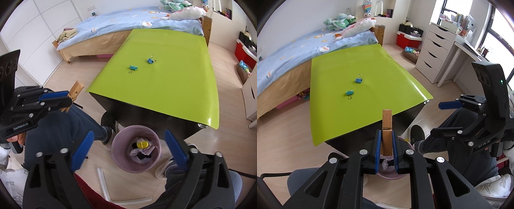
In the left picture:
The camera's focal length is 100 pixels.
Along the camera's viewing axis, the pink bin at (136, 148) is 0.523 m out.
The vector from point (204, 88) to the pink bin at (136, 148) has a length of 0.456 m.
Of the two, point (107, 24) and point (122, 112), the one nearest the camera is point (122, 112).
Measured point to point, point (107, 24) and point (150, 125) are 0.908 m apart.
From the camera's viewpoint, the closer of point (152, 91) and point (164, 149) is point (152, 91).
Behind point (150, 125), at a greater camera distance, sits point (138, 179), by 0.076 m.
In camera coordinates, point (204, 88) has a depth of 0.240 m.
